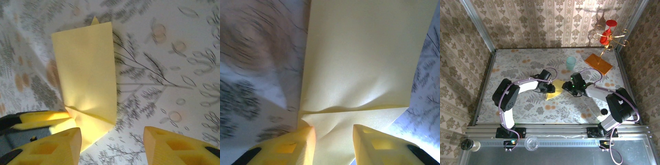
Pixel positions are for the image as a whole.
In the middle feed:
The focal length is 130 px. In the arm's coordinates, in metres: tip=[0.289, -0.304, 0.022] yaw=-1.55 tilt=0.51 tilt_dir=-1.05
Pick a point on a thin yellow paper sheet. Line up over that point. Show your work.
Thin yellow paper sheet: pixel (357, 62)
Where the gripper would land: (331, 129)
Gap right in the picture ≈ 0.019 m
Gap up in the picture ≈ 0.048 m
Picture right, in the arm's axes = (cos(yaw), sin(yaw)) = (cos(-1.55), sin(-1.55)) = (0.021, -1.000)
Picture up, in the arm's axes = (-sin(yaw), cos(yaw)) = (1.000, 0.021)
Move = gap right · picture right + gap up · picture up = 0.019 · (0.021, -1.000) + 0.048 · (1.000, 0.021) = (0.048, -0.018) m
Goal = tip + move = (0.289, -0.304) + (0.048, -0.018) = (0.337, -0.322) m
Length of the move = √(0.048² + (-0.018)²) = 0.051 m
Lined up before the move (within 0.02 m)? 0.051 ≥ 0.02, so no
